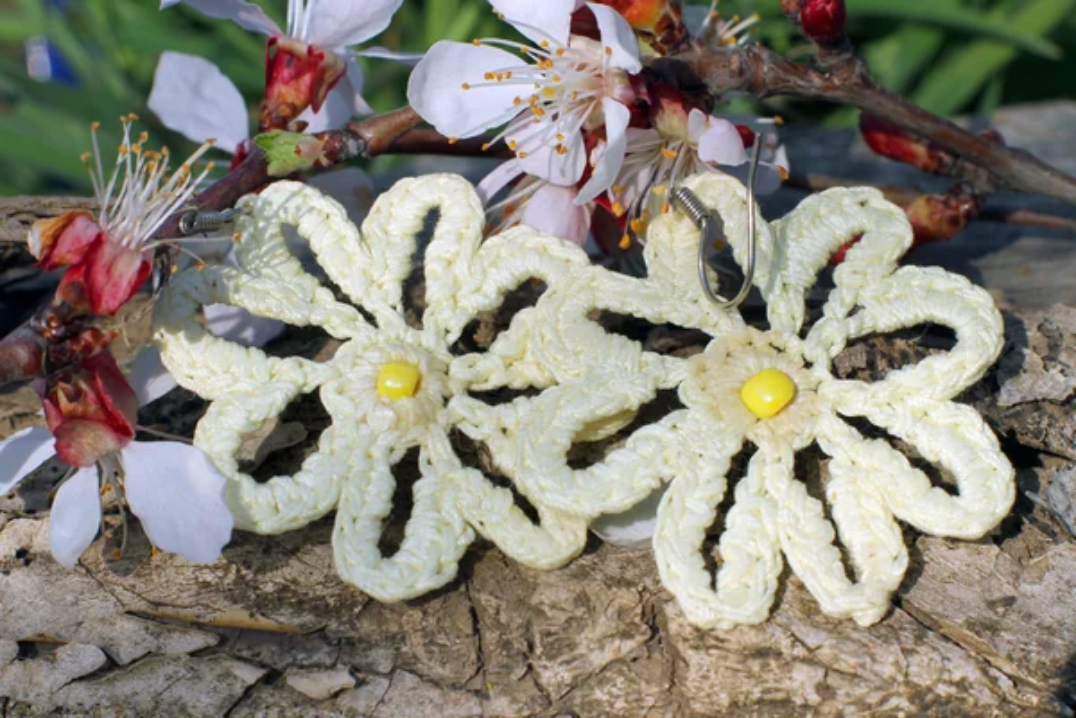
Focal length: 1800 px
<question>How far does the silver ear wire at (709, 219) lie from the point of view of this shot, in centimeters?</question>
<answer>17.8 cm.</answer>
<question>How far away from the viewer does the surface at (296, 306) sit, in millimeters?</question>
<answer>180 mm.</answer>
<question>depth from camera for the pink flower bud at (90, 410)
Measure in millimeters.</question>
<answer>168 mm.</answer>
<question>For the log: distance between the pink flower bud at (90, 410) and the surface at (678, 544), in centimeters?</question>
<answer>5.6 cm.</answer>
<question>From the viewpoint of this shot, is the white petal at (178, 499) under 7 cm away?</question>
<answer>No.</answer>
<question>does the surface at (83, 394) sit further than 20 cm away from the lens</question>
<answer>No.</answer>
